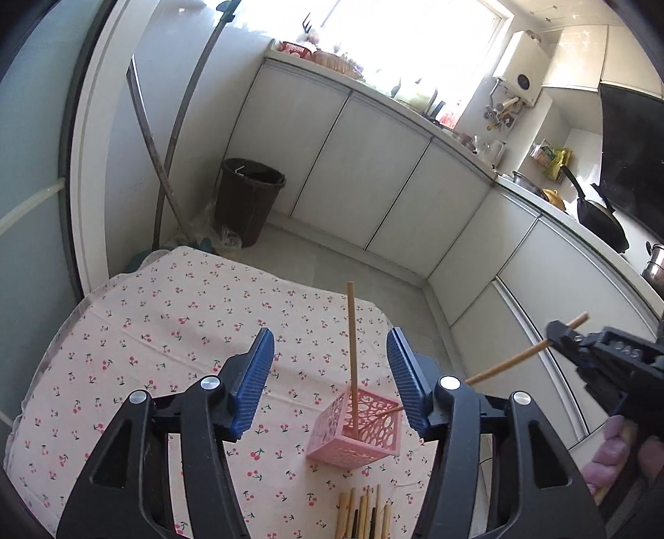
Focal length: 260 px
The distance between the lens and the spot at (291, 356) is 37.6 cm.
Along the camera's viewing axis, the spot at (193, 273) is 41.8 cm out.
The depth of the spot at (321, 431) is 27.2 cm.
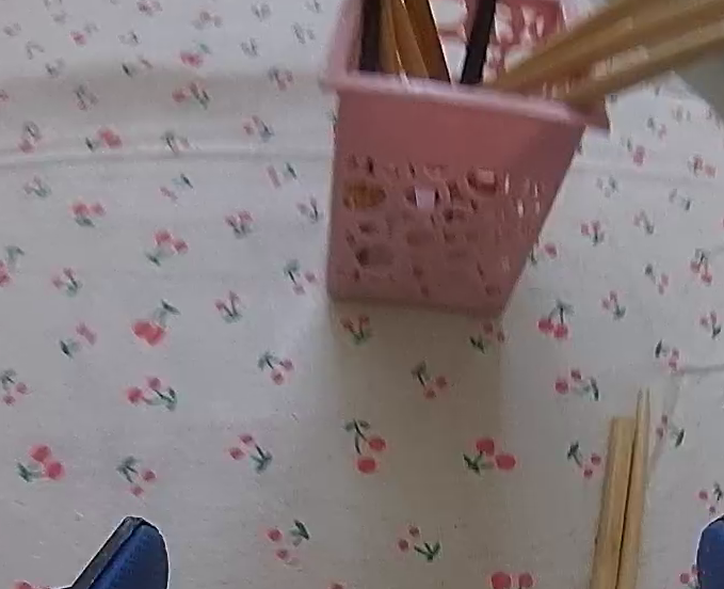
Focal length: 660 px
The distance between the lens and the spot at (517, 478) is 20.9 cm.
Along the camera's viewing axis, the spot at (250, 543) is 19.0 cm out.
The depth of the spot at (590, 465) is 21.3 cm.
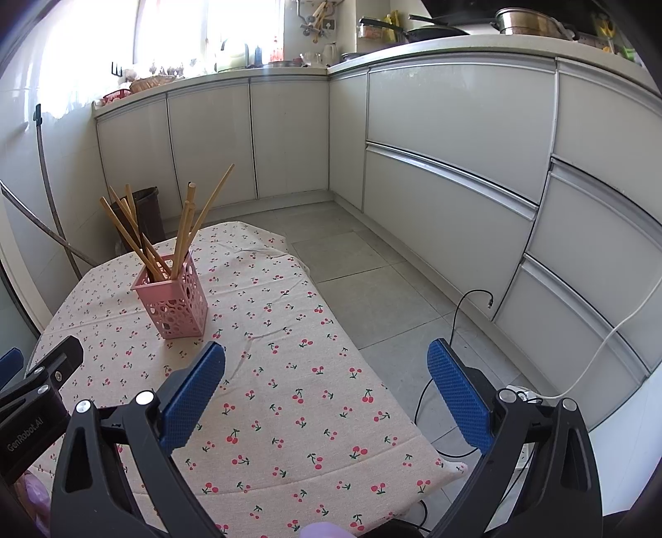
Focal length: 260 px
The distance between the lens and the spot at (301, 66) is 108.9 cm.
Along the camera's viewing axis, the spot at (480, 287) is 58.7 cm out.
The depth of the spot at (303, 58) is 116.0 cm.
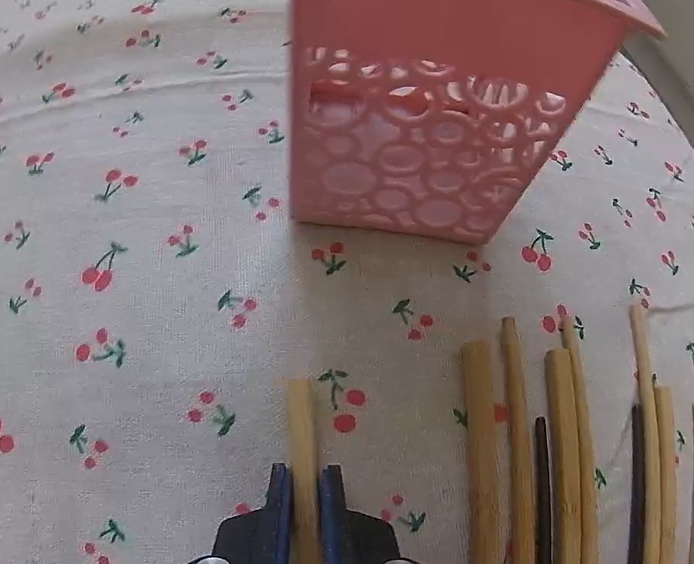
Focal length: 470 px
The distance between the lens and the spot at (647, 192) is 19.2 cm.
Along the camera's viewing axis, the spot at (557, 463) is 12.6 cm out.
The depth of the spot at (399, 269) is 15.1 cm.
